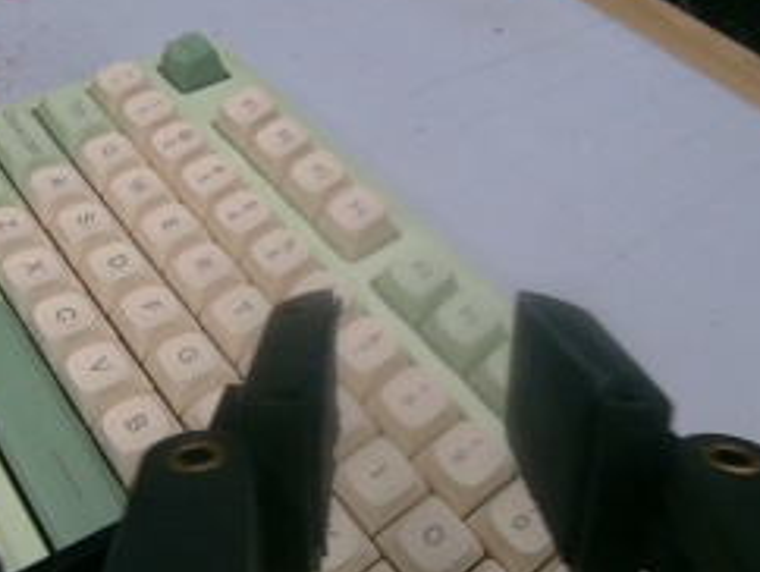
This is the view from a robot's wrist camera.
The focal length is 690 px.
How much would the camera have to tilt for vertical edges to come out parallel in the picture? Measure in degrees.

48°

